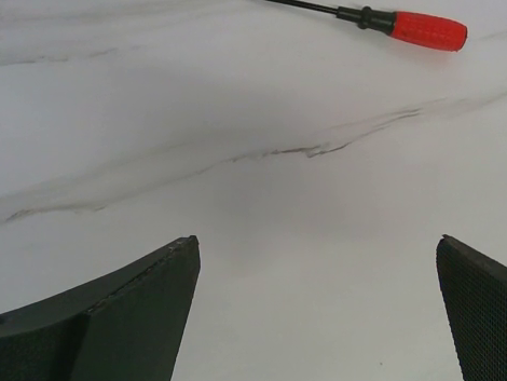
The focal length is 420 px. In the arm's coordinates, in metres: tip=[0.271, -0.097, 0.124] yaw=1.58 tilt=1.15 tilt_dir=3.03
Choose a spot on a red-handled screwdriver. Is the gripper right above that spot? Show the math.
Red-handled screwdriver: pixel (382, 21)
Going straight down, the gripper lands at: (257, 268)
Error right in the picture ≈ 0.084 m
Error up in the picture ≈ 0.178 m
Picture right, in the arm's axes = (cos(yaw), sin(yaw)) = (cos(1.58), sin(1.58)) = (-0.009, 1.000)
Picture up, in the arm's axes = (-sin(yaw), cos(yaw)) = (-1.000, -0.009)
Move = error right * picture right + error up * picture up = 0.084 * (-0.009, 1.000) + 0.178 * (-1.000, -0.009) = (-0.179, 0.082) m
New position = tip + move = (0.271, -0.097) + (-0.179, 0.082) = (0.092, -0.015) m
Length of the move = sqrt((-0.179)^2 + 0.082^2) = 0.197 m
Lined up (within 0.02 m)? 0.197 >= 0.02, so no
